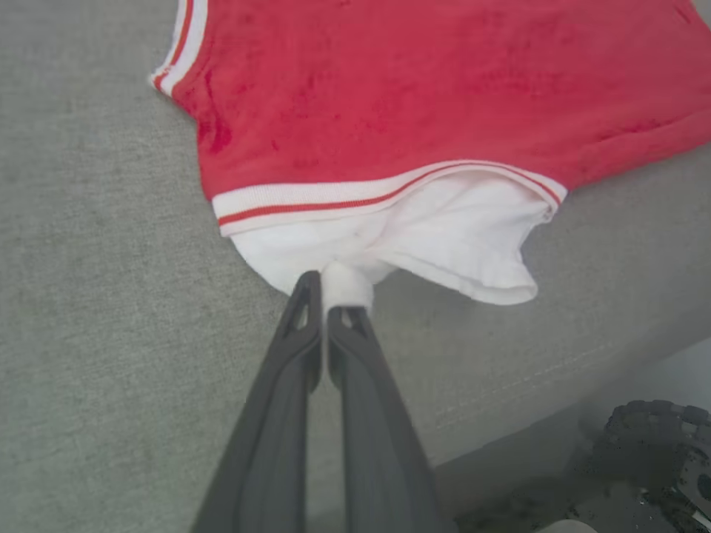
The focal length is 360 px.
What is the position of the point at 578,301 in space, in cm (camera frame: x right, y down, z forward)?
(12.0, 1.9, 19.9)

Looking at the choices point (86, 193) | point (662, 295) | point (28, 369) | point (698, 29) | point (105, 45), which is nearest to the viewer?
point (28, 369)

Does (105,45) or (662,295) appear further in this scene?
(662,295)

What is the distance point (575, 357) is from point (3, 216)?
0.926 feet

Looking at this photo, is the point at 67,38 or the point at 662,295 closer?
the point at 67,38

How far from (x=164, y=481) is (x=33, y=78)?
0.195 m

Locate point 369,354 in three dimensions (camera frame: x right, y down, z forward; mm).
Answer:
(3, 18, 76)

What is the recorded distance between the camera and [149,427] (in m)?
0.133

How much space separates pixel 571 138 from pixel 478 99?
0.199 ft

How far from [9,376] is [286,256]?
0.375 feet

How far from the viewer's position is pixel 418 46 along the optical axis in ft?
0.710

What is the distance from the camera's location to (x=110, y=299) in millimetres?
141

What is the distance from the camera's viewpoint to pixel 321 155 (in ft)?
0.585

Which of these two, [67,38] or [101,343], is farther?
[67,38]

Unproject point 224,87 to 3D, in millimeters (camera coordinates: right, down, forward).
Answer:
(-67, -92, 178)

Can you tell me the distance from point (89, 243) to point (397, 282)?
135mm

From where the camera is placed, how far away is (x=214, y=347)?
0.479 feet

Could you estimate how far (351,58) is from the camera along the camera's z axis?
0.203 m

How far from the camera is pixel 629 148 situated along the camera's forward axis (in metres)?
0.223

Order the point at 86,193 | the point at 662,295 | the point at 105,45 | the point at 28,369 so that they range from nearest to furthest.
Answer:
the point at 28,369
the point at 86,193
the point at 105,45
the point at 662,295

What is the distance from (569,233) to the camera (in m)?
0.205

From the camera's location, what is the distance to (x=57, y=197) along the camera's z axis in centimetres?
14.6

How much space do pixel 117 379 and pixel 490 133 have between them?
0.221m
